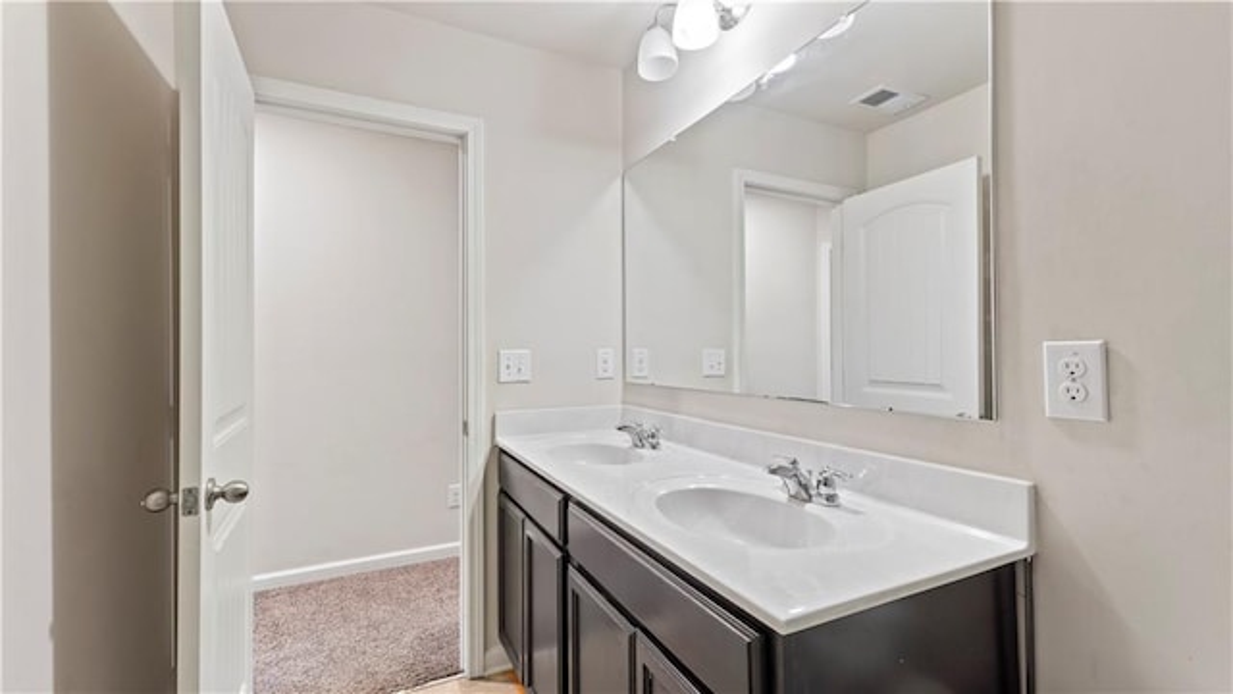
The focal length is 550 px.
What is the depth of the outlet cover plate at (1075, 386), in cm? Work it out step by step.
Opposite edges: (1075, 340), (1075, 420)
True size ~ 12.5 cm
Apparent size = 420 - 340 = 80 px
Distance from the camera = focal length * true size / apparent size = 550 * 12.5 / 80 = 85.9 cm
